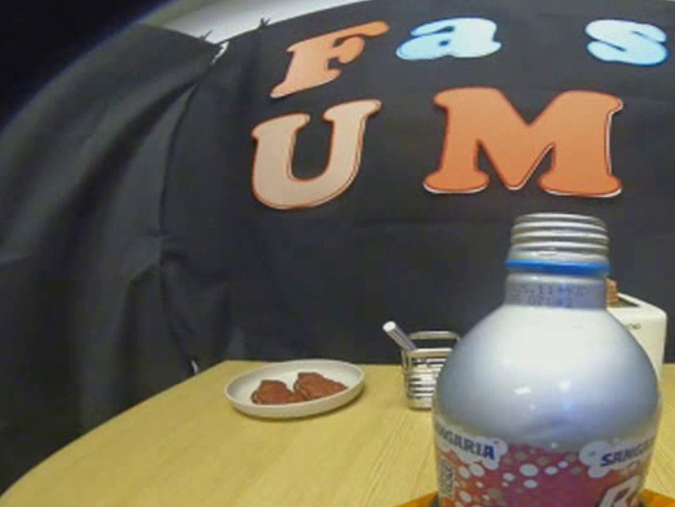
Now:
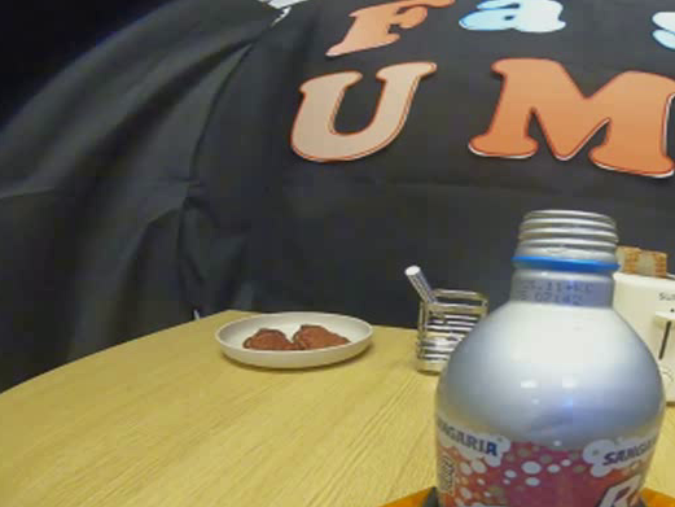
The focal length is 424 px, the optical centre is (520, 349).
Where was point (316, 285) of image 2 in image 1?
[302, 329]
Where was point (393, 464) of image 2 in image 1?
[401, 498]
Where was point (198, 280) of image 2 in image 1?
[190, 333]
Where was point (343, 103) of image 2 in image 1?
[297, 147]
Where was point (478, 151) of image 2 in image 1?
[433, 188]
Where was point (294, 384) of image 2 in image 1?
[305, 432]
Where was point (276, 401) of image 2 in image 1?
[291, 452]
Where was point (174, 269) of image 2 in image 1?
[164, 325]
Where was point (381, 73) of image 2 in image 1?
[328, 113]
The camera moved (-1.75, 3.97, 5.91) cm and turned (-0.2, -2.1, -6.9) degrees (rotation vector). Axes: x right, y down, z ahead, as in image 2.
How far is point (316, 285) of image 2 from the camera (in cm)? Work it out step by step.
In image 1: (302, 329)
Lens distortion: too large to triangulate
Estimated depth: about 79.1 cm
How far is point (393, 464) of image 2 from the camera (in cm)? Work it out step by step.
In image 1: (401, 498)
Lens distortion: too large to triangulate
Estimated depth: about 27.2 cm
